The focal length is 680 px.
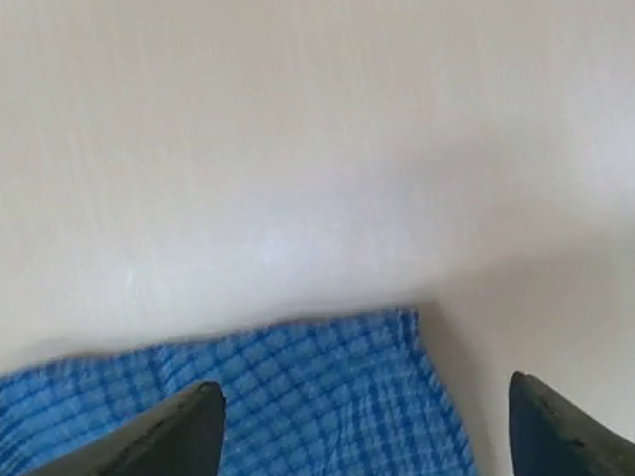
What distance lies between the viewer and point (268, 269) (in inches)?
9.97

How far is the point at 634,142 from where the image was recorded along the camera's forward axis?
212mm

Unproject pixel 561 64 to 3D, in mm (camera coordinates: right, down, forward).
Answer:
(79, -56, 218)

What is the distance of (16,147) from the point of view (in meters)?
0.28

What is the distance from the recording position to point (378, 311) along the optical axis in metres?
0.24

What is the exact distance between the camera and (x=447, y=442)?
22.8cm

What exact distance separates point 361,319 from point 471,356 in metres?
0.04

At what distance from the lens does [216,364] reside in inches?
10.00

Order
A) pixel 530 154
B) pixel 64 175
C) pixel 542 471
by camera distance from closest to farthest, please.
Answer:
pixel 542 471, pixel 530 154, pixel 64 175

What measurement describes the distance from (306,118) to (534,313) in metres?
0.10

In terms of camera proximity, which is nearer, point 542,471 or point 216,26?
point 542,471

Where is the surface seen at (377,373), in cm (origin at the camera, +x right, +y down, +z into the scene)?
(2.1, 4.7, 23.5)

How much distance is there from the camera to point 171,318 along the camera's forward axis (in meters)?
0.27

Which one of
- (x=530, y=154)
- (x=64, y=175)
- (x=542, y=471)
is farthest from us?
(x=64, y=175)

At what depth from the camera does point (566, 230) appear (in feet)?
0.72

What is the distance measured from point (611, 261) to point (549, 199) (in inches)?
1.14

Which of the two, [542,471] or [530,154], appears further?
[530,154]

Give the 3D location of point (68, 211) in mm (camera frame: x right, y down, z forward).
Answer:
(-97, -10, 279)

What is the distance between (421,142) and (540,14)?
0.180ft

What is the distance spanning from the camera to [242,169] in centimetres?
25.4

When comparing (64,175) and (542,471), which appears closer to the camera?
(542,471)

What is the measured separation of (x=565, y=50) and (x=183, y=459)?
173 mm
